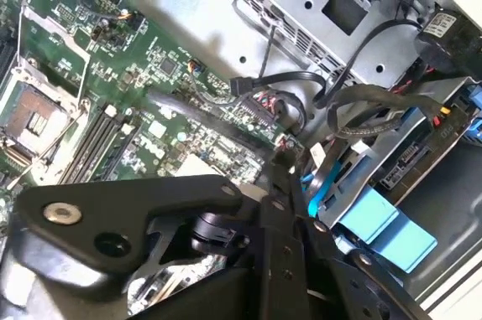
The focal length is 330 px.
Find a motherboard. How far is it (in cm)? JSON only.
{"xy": [59, 126], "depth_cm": 31.3}
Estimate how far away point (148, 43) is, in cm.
29.1
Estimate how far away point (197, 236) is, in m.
0.105
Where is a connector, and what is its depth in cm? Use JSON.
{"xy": [241, 85], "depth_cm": 27.3}
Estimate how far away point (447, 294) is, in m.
0.187
